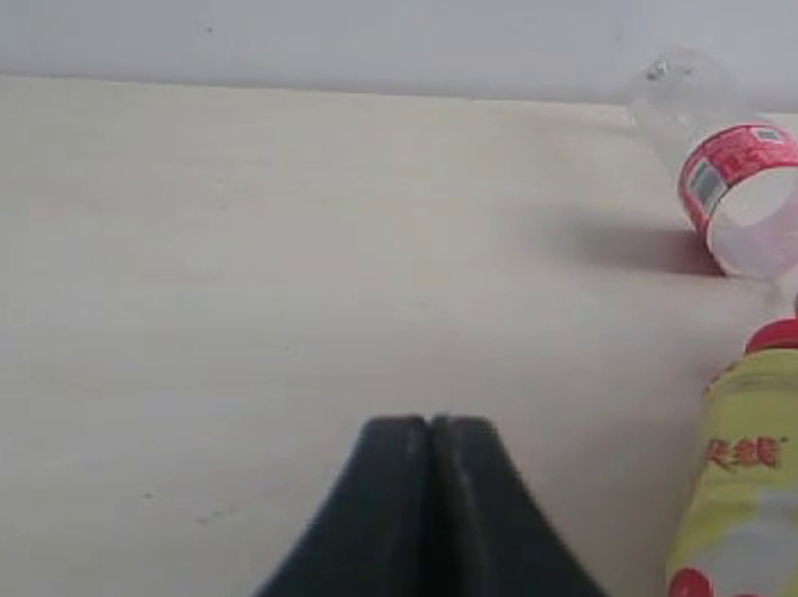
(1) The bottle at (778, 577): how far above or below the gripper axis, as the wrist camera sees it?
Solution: down by 128 mm
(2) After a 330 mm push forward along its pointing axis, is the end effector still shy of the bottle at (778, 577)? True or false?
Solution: false
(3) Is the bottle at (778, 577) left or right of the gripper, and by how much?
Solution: right by 92 mm
